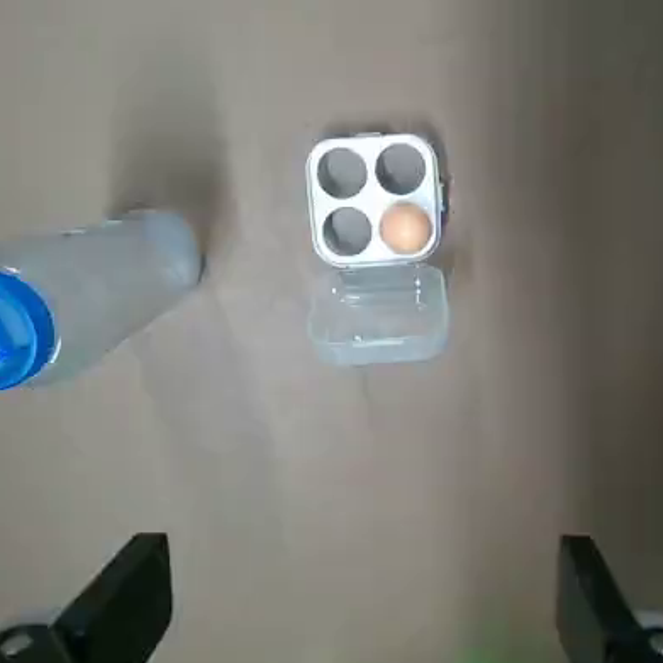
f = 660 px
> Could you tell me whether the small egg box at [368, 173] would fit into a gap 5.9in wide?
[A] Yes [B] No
[A]
